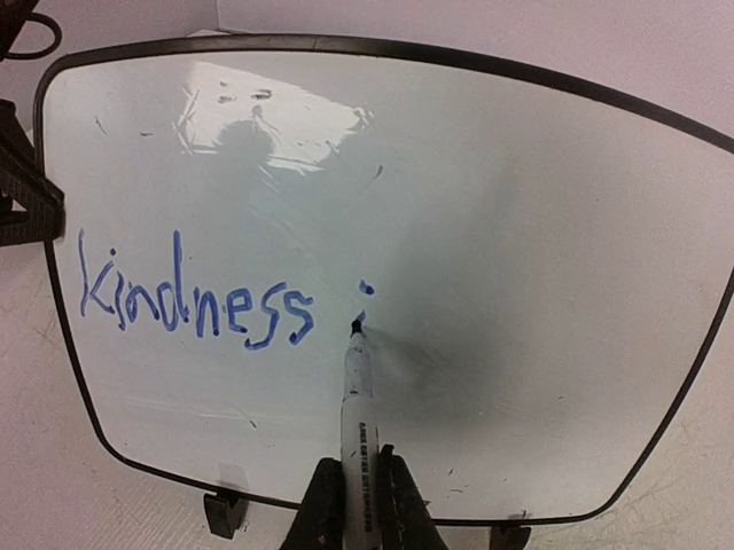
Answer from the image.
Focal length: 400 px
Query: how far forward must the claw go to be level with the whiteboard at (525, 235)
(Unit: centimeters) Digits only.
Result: 4.8
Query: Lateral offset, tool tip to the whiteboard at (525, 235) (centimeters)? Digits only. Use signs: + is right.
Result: +5.0
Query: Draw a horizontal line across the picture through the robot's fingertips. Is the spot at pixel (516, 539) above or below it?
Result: below
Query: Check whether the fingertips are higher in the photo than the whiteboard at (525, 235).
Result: no
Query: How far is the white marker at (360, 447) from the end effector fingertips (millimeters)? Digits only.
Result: 12
